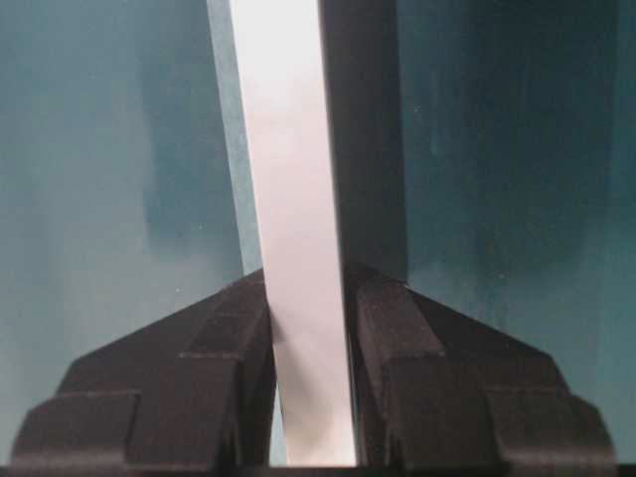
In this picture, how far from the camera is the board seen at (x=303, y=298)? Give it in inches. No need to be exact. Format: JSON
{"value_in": 5}
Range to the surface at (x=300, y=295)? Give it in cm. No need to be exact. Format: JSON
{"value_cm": 12}
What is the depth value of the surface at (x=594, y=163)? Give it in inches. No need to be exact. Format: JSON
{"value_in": 6}
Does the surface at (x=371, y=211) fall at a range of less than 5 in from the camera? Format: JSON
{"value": false}
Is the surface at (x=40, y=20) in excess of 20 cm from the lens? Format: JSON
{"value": false}
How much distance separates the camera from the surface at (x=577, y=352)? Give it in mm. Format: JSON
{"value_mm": 173}
